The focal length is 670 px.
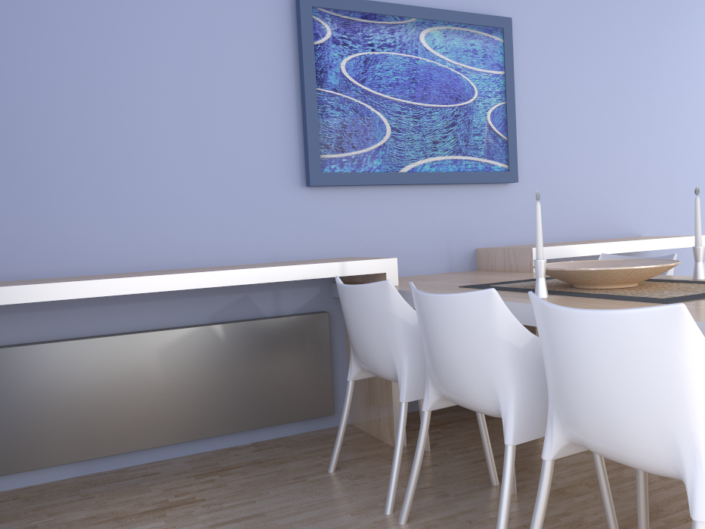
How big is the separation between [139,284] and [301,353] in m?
0.94

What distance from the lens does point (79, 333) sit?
9.25 ft

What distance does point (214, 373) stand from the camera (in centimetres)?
299

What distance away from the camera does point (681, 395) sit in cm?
129

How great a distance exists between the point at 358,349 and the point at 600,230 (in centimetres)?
224

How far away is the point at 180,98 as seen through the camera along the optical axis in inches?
118

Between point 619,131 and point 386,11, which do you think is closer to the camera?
point 386,11

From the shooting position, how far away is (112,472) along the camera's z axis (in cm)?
285

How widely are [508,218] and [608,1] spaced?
5.05 feet

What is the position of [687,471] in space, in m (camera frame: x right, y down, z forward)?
(0.66, 0.41, 1.31)

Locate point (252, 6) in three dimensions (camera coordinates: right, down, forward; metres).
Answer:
(-0.46, -1.19, 3.12)

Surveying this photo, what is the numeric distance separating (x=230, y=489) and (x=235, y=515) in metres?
0.25

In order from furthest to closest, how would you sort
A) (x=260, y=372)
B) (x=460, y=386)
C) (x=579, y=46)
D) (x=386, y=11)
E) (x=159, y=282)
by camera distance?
(x=579, y=46), (x=386, y=11), (x=260, y=372), (x=159, y=282), (x=460, y=386)

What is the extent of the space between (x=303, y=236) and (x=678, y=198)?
267 centimetres

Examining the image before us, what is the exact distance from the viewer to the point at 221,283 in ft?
8.56

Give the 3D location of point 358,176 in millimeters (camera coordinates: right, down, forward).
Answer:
(30, -432, 3292)

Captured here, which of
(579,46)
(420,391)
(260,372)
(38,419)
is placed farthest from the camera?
(579,46)

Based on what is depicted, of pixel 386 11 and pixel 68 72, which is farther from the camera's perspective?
pixel 386 11

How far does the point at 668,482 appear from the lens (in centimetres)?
240

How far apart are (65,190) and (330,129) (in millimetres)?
1215

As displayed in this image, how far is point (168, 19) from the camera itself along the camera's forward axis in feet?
9.70

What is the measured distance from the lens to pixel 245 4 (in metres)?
3.10

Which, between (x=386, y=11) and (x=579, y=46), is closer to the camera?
(x=386, y=11)
